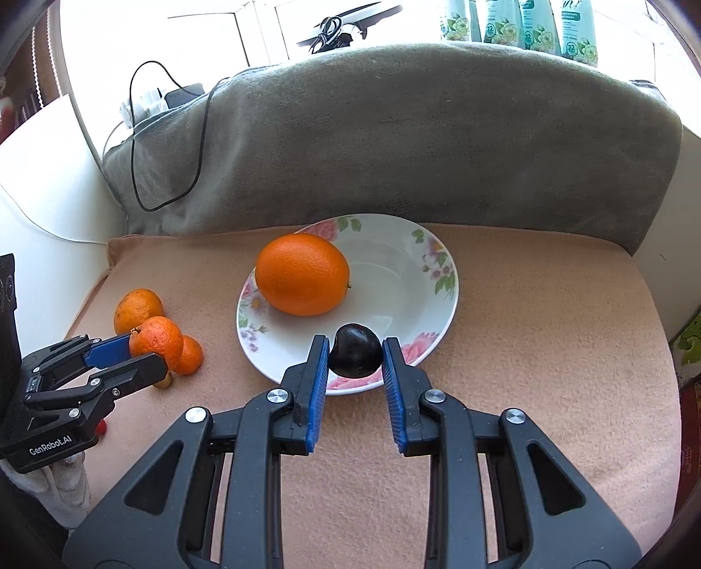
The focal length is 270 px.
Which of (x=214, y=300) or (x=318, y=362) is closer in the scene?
(x=318, y=362)

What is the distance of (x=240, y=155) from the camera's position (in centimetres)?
22.8

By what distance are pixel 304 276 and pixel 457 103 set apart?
0.578ft

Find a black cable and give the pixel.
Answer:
[202,138]

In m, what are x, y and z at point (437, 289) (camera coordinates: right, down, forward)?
(0.063, 0.010, 0.193)

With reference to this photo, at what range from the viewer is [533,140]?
163 millimetres

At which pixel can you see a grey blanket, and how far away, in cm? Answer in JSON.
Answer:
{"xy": [394, 131], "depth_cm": 19.5}

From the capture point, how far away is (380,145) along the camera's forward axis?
0.676ft

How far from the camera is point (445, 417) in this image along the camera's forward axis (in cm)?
6.7

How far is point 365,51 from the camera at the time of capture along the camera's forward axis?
0.509 feet

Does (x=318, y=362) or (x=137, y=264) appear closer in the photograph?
(x=318, y=362)

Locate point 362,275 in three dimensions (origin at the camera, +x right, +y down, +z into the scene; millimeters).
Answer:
(9, -1, 240)

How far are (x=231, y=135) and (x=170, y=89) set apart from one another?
21.5 cm

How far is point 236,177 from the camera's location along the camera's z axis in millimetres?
246

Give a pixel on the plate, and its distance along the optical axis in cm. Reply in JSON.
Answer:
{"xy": [443, 279], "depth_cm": 19.3}

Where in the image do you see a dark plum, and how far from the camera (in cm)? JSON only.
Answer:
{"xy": [355, 350], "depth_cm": 11.1}

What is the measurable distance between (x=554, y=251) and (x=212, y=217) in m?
0.383

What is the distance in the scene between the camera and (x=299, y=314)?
20.6cm

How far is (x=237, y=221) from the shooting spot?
0.301 metres

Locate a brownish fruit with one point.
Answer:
[164, 381]

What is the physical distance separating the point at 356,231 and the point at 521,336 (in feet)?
0.584

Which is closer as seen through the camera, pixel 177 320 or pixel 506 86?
pixel 506 86

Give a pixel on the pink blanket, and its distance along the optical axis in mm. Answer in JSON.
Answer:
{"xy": [547, 315], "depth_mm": 176}
